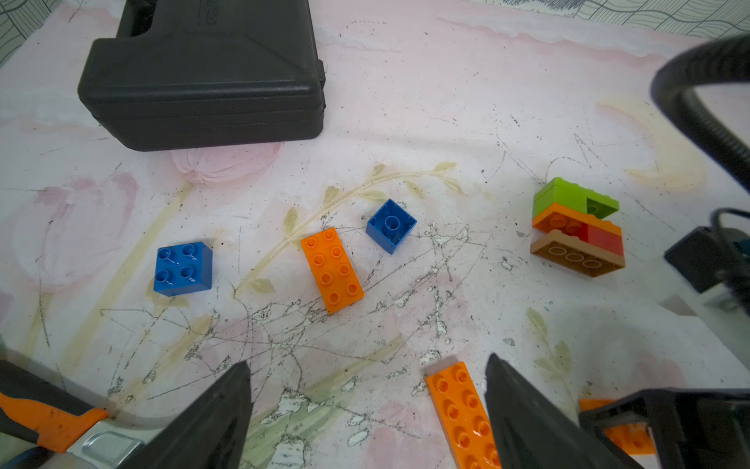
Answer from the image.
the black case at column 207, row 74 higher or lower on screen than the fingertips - higher
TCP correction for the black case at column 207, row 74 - left: 13 centimetres, then up: 10 centimetres
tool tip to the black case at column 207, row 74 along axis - 18 centimetres
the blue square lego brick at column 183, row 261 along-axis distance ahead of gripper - 10 centimetres
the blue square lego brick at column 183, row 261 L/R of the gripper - left
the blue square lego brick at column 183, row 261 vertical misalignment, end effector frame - down: 2 centimetres
